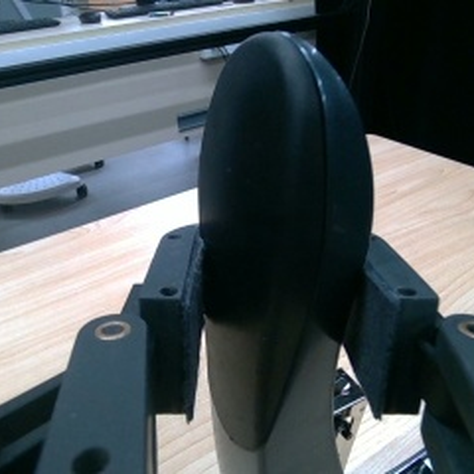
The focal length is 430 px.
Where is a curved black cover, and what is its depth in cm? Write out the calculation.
Location: (285, 162)
Edges: (286, 36), (286, 399)
Apparent size = 399 − 36 = 363 px
Physical size ≈ 7.1 cm
Distance from the camera = focal length × physical size ÷ apparent size = 430 × 7.1 ÷ 363 = 8.4 cm
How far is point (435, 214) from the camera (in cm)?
50.2
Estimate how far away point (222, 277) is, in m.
0.096
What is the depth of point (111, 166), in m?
2.218
